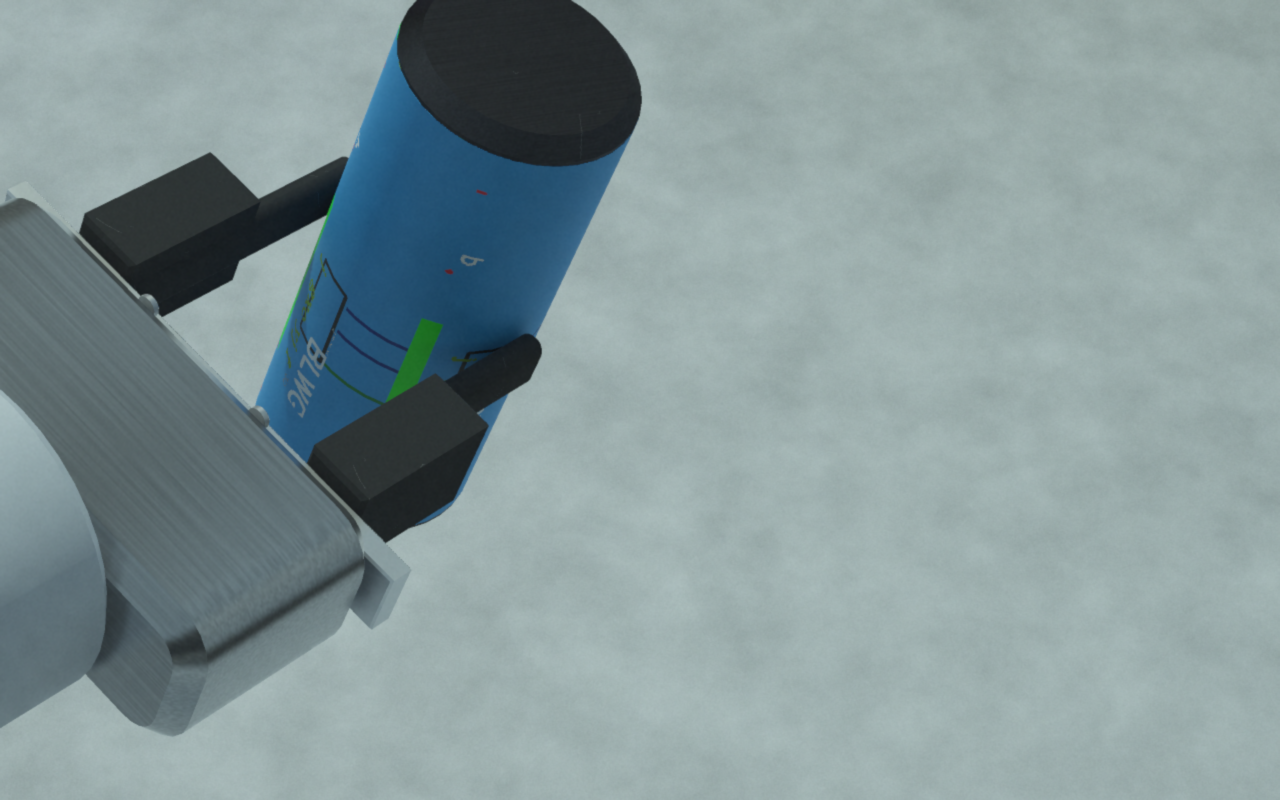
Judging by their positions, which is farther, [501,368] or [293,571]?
[501,368]

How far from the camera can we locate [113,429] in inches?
23.47

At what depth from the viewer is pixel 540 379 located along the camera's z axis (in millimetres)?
1681

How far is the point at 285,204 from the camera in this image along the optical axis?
668mm

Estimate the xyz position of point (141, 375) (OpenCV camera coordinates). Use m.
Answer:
(-0.099, -0.005, 0.607)

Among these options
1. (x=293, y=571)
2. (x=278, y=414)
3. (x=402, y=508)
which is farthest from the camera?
(x=278, y=414)

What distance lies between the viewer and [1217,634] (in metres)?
1.571

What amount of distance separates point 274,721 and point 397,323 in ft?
2.952

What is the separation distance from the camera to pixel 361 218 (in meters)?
0.649

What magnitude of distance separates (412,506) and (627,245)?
1117mm

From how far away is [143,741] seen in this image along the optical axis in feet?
4.991

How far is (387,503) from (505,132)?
0.079 metres

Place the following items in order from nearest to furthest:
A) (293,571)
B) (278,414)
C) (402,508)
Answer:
(293,571) → (402,508) → (278,414)

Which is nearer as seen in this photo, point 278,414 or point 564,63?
point 564,63

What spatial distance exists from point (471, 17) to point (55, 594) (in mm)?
152

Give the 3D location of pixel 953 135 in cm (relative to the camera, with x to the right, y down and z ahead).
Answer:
(18.5, -15.6, 181.1)

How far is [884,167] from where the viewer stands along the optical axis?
5.881ft

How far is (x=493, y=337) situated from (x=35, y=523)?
0.133 meters

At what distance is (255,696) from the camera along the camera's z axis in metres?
1.540

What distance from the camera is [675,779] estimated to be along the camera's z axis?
1509 mm

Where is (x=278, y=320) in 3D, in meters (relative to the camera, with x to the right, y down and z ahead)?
(-0.201, -0.044, 1.708)

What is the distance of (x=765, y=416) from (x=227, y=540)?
1.087 metres
